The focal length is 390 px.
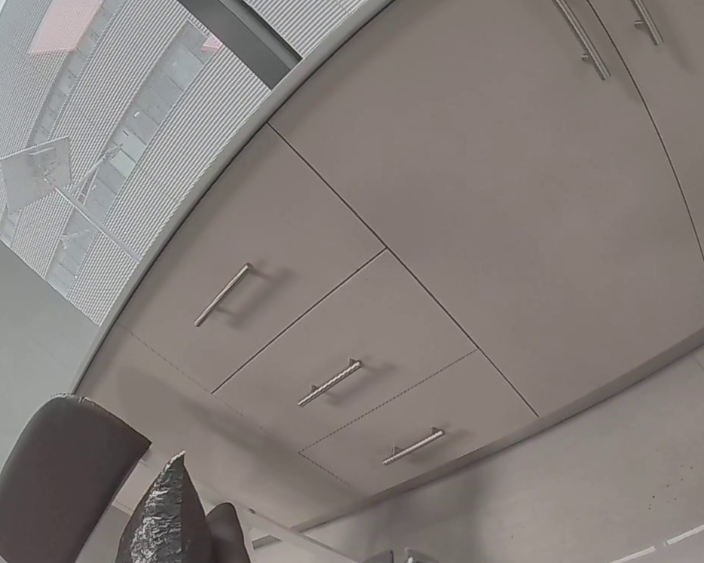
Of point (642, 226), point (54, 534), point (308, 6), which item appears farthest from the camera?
point (308, 6)

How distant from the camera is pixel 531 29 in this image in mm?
363

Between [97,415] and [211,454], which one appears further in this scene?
[211,454]

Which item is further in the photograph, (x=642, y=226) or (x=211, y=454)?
(x=211, y=454)

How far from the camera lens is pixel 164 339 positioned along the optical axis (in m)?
0.65

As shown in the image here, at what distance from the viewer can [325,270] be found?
55.2cm

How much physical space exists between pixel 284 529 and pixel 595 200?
0.83 meters

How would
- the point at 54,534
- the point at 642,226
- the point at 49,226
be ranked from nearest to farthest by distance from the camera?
the point at 642,226 → the point at 54,534 → the point at 49,226

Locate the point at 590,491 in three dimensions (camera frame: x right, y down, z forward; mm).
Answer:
(437, 374, 566)

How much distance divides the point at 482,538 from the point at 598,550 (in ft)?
0.81

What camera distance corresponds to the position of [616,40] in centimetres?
34.6

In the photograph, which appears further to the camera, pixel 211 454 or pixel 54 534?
pixel 211 454

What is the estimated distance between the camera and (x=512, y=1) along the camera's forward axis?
0.35 metres

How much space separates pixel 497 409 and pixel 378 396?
22.1cm

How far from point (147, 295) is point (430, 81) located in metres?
0.52

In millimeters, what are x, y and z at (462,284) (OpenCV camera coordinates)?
(154, 2, 535)

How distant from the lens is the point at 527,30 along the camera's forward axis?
0.36 meters

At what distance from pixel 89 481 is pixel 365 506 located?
715mm

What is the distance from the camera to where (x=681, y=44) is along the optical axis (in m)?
0.33

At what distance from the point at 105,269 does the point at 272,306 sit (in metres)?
0.95

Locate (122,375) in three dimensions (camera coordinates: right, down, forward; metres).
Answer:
(-0.469, 0.174, 0.721)

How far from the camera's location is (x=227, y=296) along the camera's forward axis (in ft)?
1.95

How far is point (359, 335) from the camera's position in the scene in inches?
23.69
